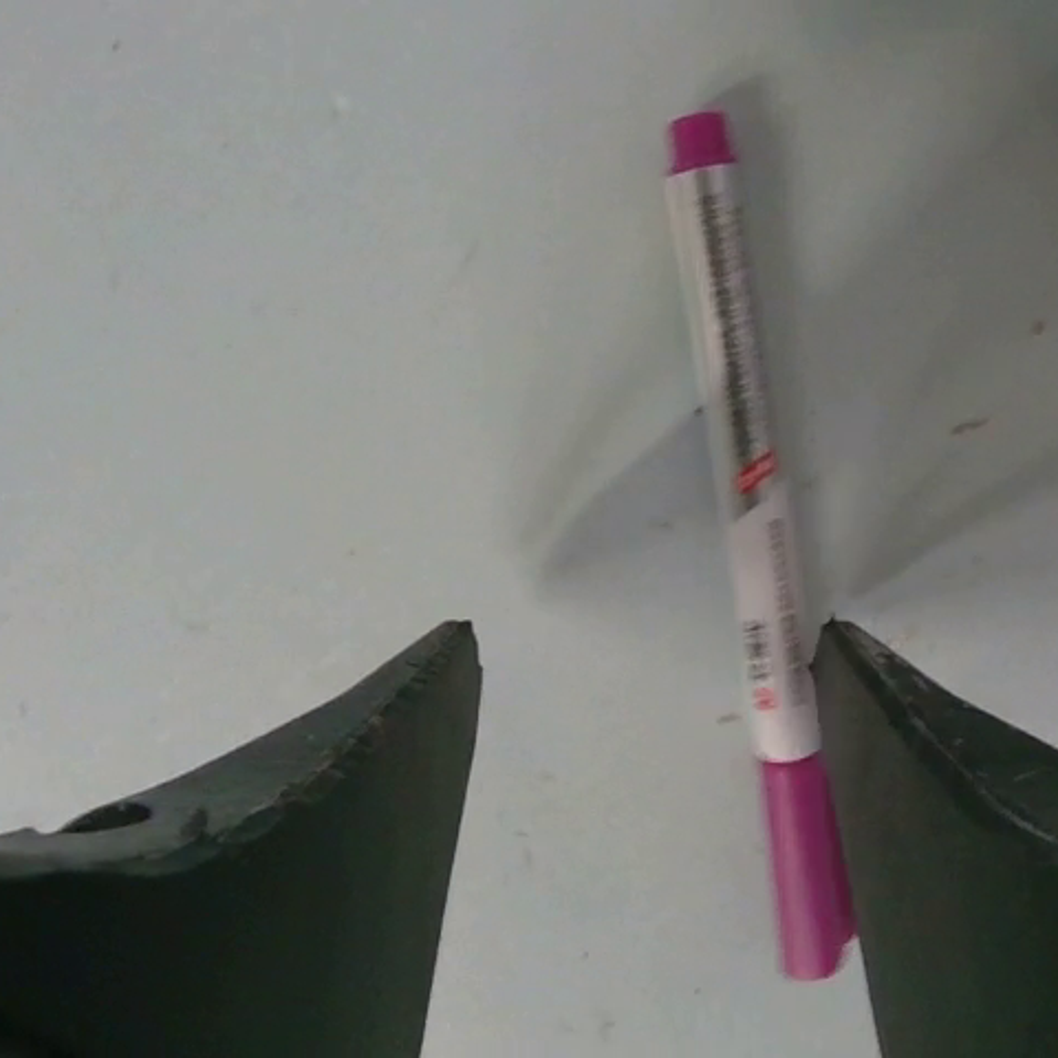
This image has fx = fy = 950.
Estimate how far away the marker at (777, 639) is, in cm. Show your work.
True span ≈ 14.2 cm
Opposite edges: (698, 113), (828, 974)
Span in pixels = √((828 − 698)² + (974 − 113)²) = 871 px
Depth = focal length × true span / span in pixels = 950 × 14.2 / 871 = 15.5 cm
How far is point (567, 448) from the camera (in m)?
0.156
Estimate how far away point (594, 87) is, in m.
0.142
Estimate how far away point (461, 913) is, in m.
0.179
